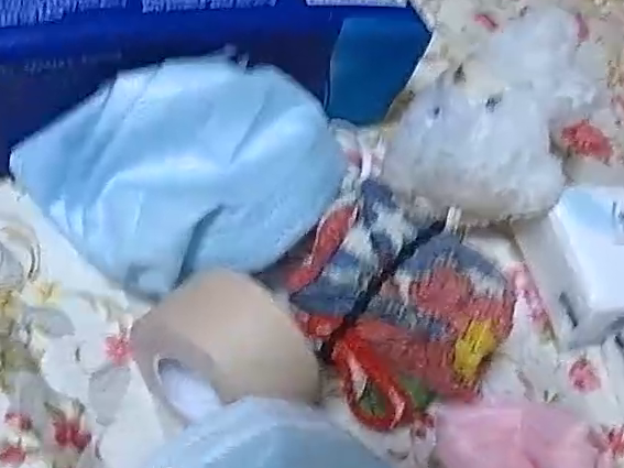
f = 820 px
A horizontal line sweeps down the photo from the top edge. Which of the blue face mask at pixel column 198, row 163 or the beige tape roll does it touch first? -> the blue face mask
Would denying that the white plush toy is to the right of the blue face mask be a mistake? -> yes
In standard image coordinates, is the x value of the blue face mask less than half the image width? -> yes
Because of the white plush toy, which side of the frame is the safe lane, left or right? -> left
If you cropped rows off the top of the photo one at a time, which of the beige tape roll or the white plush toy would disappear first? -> the white plush toy
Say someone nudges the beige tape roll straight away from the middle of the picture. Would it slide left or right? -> left
